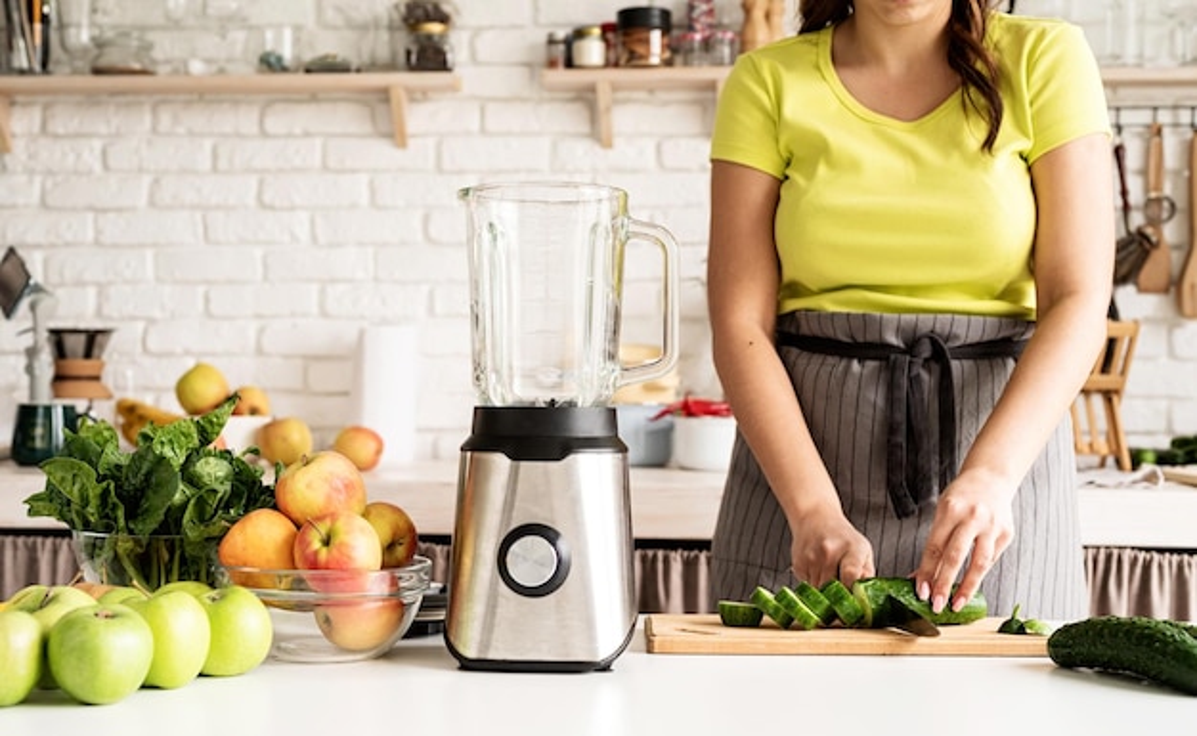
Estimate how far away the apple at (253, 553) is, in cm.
116.2
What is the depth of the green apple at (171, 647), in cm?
105.8
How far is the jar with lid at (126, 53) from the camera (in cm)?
326.8
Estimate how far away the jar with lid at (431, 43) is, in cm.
321.5
